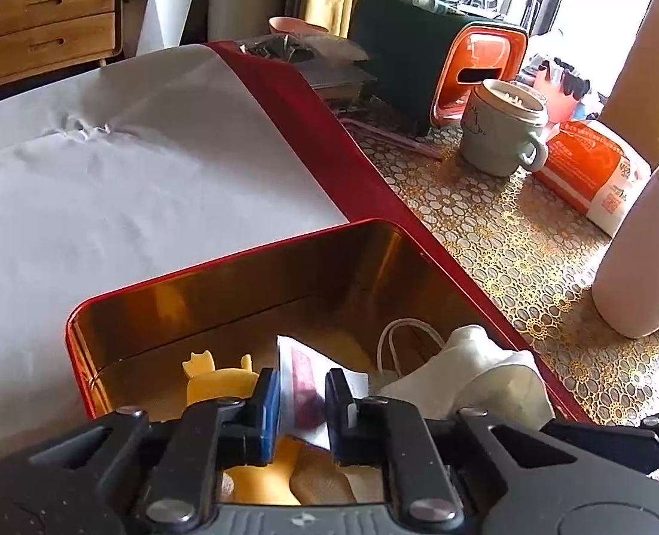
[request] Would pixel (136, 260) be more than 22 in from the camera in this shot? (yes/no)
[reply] No.
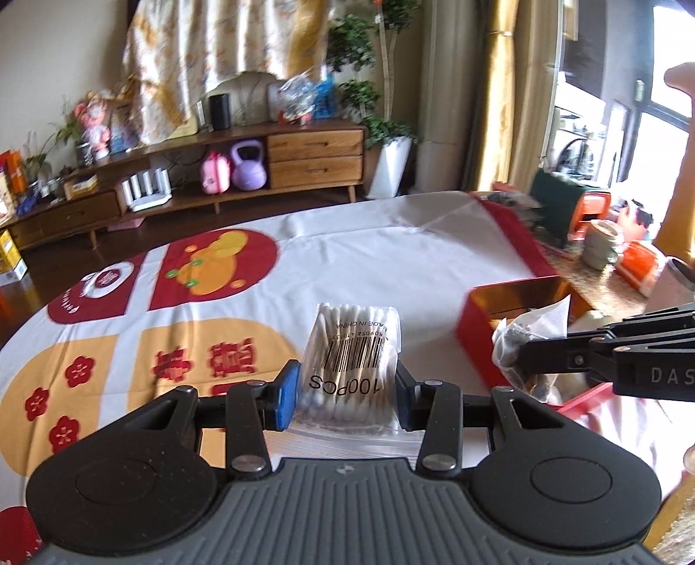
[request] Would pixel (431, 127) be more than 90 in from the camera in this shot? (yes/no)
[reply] No.
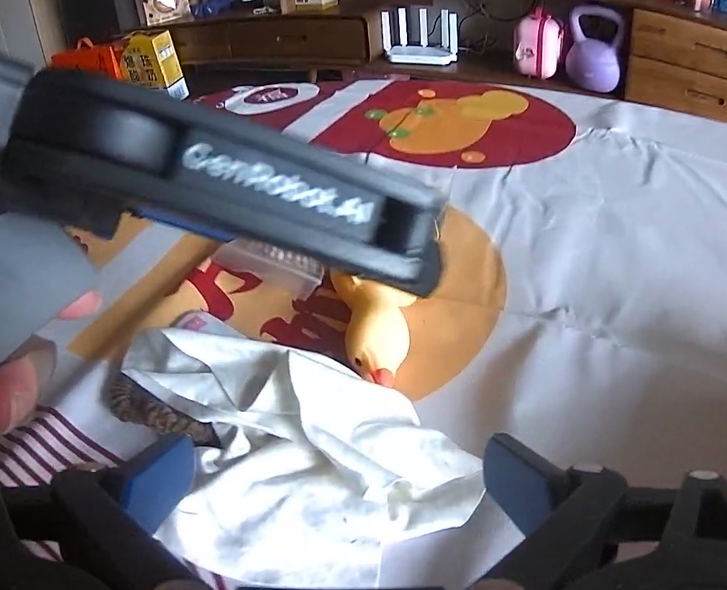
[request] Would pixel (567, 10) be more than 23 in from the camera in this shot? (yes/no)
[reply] Yes.
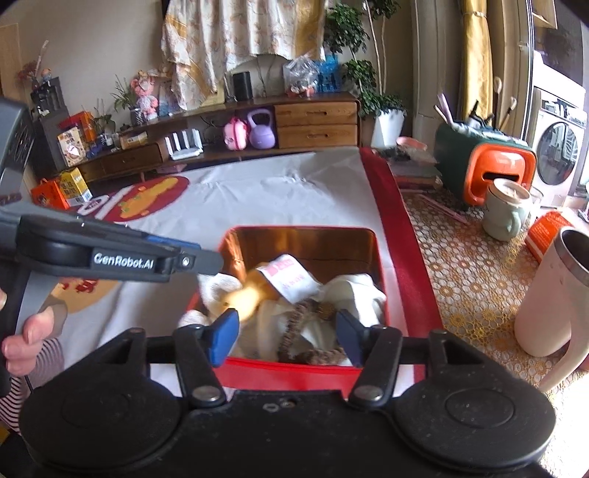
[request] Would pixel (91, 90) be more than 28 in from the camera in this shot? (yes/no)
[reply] Yes.
